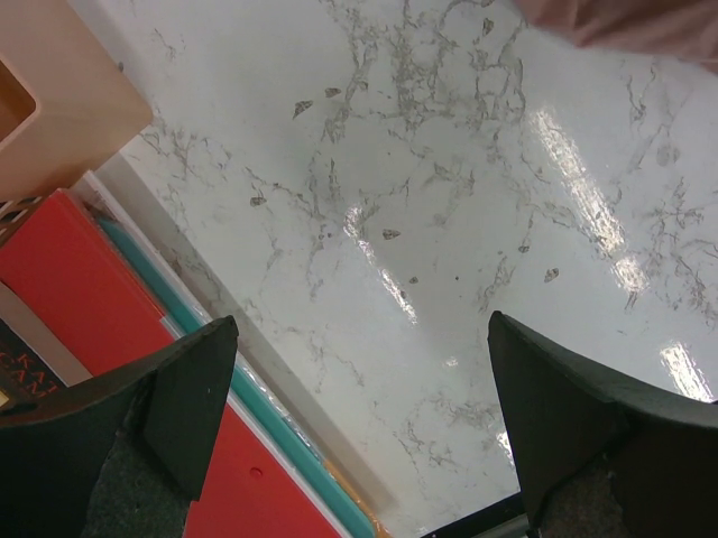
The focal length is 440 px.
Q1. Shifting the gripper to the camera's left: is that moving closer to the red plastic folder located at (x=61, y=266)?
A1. yes

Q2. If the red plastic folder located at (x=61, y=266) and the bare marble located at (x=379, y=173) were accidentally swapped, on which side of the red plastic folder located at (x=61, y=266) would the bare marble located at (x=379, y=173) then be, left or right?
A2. left

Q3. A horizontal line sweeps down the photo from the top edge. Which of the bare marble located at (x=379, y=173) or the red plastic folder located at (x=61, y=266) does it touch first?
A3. the bare marble

